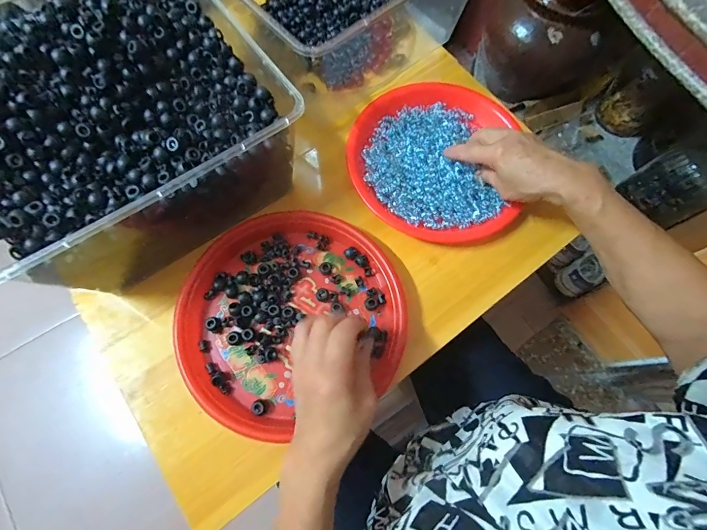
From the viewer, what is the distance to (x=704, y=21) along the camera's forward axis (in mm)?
461

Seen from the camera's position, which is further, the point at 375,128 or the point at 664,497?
the point at 375,128

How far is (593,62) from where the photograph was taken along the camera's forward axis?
97.8 centimetres

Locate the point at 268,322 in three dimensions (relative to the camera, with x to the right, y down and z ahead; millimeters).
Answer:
(-95, 64, 393)

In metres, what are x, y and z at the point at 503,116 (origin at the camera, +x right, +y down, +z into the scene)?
(0.203, -0.200, 0.480)

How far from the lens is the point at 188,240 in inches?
17.52

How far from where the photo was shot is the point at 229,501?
36.5 centimetres

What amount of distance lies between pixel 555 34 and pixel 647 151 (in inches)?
17.57

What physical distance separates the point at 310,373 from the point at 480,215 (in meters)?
0.28

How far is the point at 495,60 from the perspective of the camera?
3.290ft

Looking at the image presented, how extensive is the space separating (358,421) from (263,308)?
0.17 meters

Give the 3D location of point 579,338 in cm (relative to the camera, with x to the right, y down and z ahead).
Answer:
(59.1, 19.2, 93.3)

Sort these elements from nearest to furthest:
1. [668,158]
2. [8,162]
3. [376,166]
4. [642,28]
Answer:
[8,162]
[376,166]
[642,28]
[668,158]

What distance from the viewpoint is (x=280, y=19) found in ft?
1.76

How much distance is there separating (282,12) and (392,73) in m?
0.19

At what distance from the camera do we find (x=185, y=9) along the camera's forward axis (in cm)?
39.2

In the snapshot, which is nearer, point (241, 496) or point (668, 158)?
point (241, 496)

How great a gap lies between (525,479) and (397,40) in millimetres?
570

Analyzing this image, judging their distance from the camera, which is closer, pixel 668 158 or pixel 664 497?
pixel 664 497

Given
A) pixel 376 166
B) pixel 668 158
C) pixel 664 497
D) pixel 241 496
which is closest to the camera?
pixel 664 497

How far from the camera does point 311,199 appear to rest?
612 mm

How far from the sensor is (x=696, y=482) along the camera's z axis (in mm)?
183

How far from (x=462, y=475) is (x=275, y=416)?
0.19 metres
